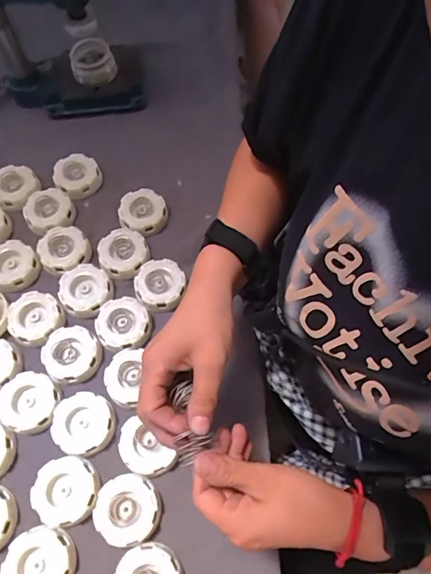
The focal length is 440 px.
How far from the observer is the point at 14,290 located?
21.20 inches

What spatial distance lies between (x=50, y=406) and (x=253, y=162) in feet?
1.09

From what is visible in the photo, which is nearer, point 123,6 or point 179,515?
point 179,515

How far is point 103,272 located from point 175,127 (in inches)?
11.72

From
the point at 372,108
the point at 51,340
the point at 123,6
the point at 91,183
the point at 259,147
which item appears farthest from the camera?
the point at 123,6

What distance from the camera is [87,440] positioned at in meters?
0.45

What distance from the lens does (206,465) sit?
0.32 metres

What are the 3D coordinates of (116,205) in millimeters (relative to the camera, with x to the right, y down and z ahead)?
(-133, -110, 591)

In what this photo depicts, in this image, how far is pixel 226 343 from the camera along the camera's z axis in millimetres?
339

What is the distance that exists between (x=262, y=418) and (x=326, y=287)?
0.23 metres

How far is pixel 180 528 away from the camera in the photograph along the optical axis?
1.412ft

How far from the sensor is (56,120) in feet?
2.17

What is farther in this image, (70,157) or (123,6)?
(123,6)

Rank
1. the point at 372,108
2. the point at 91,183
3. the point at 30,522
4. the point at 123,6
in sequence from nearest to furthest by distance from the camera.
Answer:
the point at 372,108
the point at 30,522
the point at 91,183
the point at 123,6

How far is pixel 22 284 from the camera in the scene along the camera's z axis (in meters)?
0.54

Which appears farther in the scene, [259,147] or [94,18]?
[94,18]

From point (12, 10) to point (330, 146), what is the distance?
0.52 metres

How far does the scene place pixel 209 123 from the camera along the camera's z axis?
0.73 metres

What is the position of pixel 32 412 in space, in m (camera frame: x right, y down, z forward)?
(-0.195, 0.134, 0.466)

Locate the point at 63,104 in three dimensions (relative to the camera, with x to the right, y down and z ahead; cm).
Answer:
(-22.5, -27.1, 65.1)

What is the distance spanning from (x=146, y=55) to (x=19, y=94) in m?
0.21

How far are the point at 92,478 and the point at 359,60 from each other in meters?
0.42

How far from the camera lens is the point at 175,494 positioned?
44.3cm
